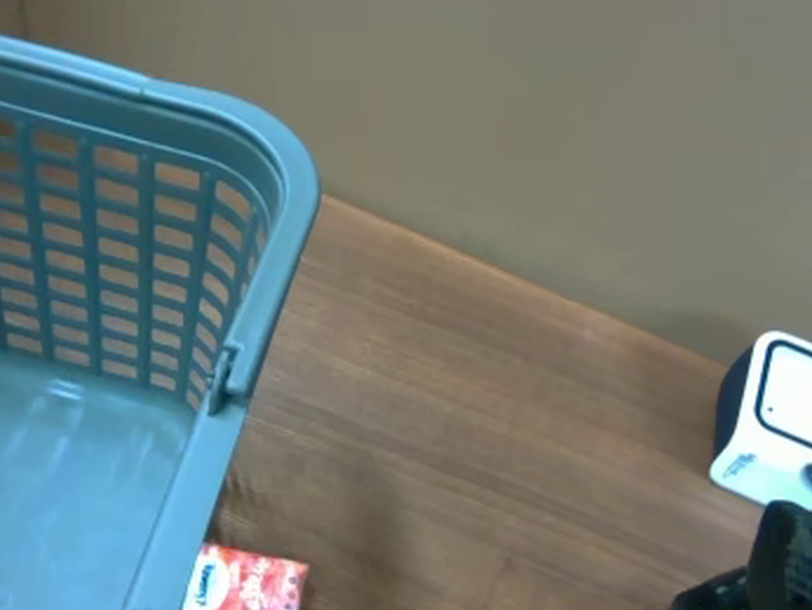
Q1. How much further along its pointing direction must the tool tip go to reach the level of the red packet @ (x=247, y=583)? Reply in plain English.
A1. In the pointing direction, the distance still to close between the jaws and the red packet @ (x=247, y=583) is 27.5 cm.

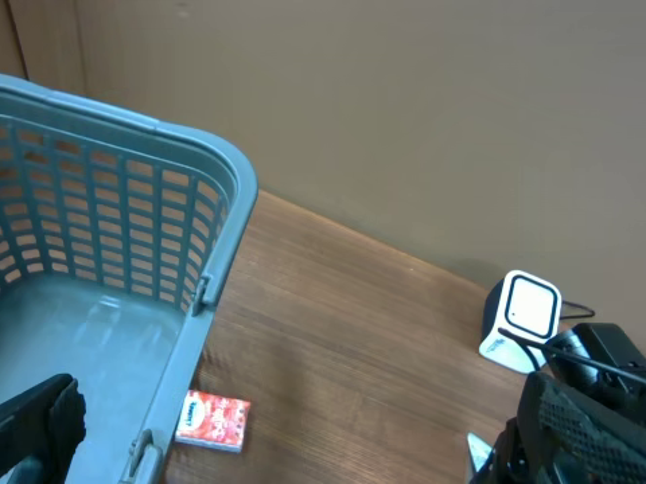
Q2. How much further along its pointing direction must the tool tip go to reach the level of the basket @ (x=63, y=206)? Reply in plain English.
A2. In the pointing direction, the distance still to close between the jaws and the basket @ (x=63, y=206) is 35.1 cm.

